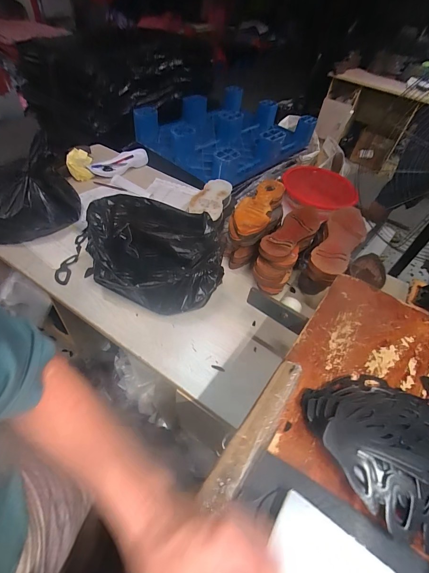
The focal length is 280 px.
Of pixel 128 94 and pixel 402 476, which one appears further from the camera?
pixel 128 94

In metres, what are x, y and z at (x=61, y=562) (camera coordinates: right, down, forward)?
(-0.240, 0.430, 0.454)

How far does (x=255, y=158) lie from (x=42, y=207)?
3.494 feet

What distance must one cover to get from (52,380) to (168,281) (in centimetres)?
35.2

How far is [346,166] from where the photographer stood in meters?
1.712

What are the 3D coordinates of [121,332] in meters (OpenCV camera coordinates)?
(-0.226, 0.108, 0.683)

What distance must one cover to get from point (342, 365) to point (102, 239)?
58.3 centimetres

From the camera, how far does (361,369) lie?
475 millimetres

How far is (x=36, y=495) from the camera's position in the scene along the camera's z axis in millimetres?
364

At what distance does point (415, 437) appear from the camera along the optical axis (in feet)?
1.230

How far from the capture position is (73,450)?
286mm

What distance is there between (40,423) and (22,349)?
0.079 metres

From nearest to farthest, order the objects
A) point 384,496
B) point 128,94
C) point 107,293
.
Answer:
point 384,496
point 107,293
point 128,94

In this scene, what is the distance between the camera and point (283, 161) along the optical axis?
1.618m

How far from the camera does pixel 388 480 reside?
0.340m

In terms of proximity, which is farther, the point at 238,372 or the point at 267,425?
the point at 238,372

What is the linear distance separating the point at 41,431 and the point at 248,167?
1.338m

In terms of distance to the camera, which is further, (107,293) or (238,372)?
(107,293)

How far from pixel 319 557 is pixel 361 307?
391 millimetres

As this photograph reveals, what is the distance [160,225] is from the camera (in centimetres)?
73.7

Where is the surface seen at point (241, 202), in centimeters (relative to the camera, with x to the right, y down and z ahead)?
(7.6, -24.6, 81.9)

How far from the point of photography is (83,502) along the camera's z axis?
53.6cm

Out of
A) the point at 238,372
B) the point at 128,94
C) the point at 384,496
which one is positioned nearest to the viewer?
the point at 384,496
